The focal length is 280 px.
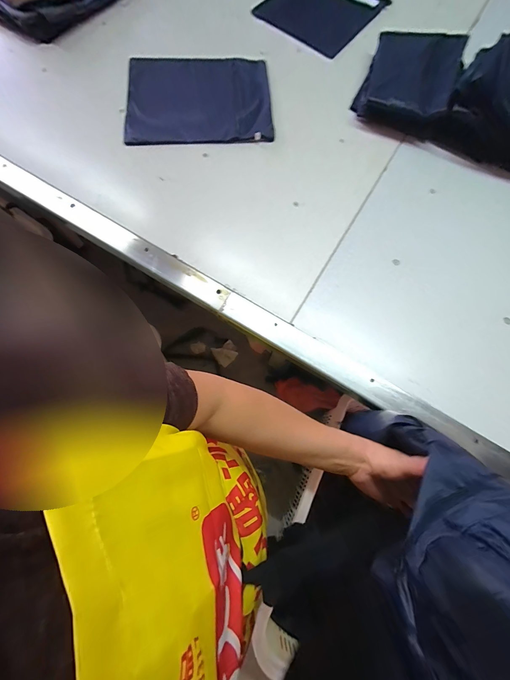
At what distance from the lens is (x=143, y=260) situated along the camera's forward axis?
0.55 metres

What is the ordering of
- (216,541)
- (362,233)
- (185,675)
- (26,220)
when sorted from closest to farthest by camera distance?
1. (185,675)
2. (216,541)
3. (362,233)
4. (26,220)

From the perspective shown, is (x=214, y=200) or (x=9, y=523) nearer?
(x=9, y=523)

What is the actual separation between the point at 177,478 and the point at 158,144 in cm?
71.2

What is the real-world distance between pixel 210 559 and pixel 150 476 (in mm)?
80

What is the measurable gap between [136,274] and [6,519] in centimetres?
135.0

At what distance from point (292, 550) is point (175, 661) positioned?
0.93 metres

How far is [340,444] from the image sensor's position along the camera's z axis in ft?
1.16

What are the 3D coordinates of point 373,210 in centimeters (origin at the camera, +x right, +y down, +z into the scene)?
(25.8, -28.1, 60.0)

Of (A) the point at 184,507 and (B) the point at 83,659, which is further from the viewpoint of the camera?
(A) the point at 184,507

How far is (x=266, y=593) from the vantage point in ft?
2.69

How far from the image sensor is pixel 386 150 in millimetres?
662

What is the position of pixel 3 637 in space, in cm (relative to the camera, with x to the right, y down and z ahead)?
(-10.1, 11.9, 11.1)

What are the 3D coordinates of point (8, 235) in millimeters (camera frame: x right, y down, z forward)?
(-1040, -440, 1163)

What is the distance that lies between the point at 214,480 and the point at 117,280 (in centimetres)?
135.9

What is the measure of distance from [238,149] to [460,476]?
73.8 cm

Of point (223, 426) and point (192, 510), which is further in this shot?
point (223, 426)

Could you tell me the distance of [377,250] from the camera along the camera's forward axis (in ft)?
1.91

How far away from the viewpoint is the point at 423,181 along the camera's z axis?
2.085 ft

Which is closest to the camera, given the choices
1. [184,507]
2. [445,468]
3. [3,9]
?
[184,507]

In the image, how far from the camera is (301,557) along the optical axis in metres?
0.86

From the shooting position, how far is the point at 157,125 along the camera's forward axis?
0.62 m

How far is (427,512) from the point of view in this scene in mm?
267
